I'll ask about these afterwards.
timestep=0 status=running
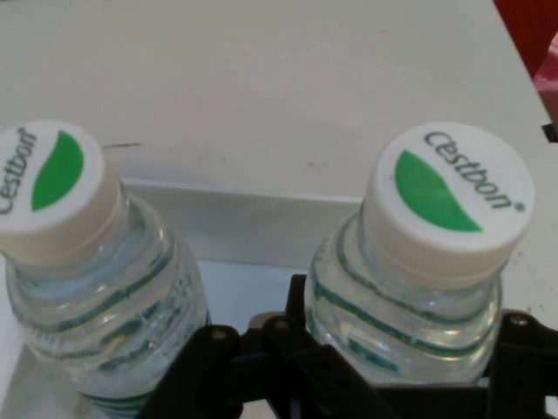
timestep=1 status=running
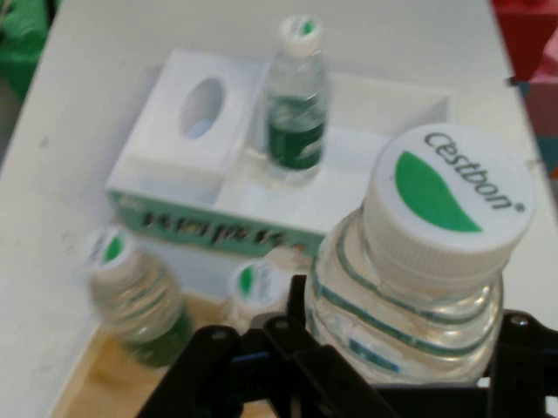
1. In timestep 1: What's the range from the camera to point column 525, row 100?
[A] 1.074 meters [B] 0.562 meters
A
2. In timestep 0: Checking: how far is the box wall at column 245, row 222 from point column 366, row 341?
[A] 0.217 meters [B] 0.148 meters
B
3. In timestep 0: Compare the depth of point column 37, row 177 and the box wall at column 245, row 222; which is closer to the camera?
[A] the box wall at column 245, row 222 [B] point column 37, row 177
B
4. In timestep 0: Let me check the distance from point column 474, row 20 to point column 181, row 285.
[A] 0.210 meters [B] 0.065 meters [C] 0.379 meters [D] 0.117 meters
C
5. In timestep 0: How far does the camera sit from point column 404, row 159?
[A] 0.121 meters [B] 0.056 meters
A
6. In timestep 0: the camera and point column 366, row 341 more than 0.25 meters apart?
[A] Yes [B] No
B
